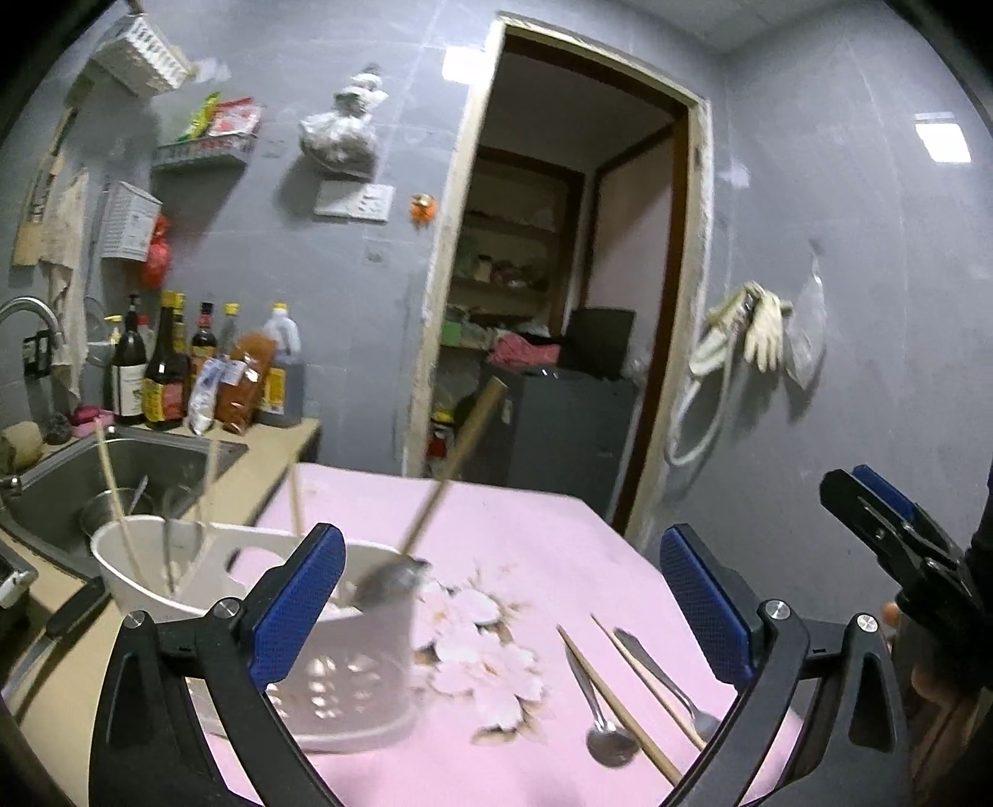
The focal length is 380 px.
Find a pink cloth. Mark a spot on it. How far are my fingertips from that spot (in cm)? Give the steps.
Where the fingertips would meet: pixel (497, 517), depth ~ 13.1 cm
Pink cloth: pixel (512, 351), depth ~ 194.6 cm
Ahead = object depth - fingertip depth = 194.6 - 13.1 = 181.5 cm
Right of the fingertips ~ 7.1 cm
Down from the fingertips ~ -37.9 cm
Total distance = sqrt(ahead**2 + right**2 + down**2) = sqrt(181.5**2 + 7.1**2 + (-37.9)**2) = 185.6 cm
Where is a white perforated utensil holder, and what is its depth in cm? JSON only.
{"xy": [342, 699], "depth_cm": 14.0}
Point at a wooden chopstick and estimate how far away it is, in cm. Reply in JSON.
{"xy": [632, 724], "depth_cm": 19.8}
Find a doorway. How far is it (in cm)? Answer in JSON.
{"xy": [574, 279], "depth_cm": 204.4}
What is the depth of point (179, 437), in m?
0.523
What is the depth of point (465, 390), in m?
2.180
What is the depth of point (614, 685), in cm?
24.2
